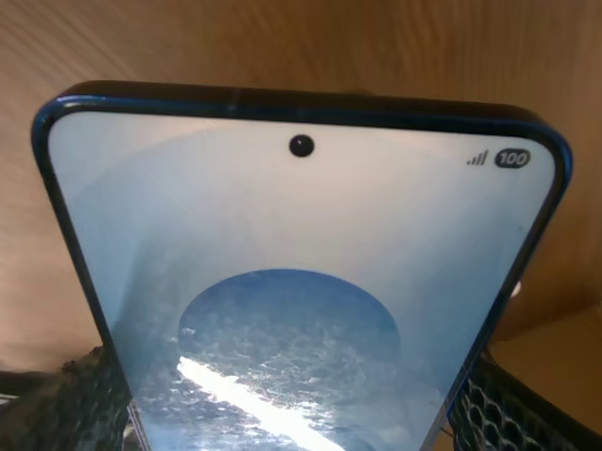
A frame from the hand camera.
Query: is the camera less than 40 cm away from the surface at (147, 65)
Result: yes
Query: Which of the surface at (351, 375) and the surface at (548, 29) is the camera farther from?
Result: the surface at (548, 29)
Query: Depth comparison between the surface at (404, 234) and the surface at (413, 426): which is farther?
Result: the surface at (413, 426)
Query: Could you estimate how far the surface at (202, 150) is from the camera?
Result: 5.6 cm
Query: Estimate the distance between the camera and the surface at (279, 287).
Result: 6.9 cm
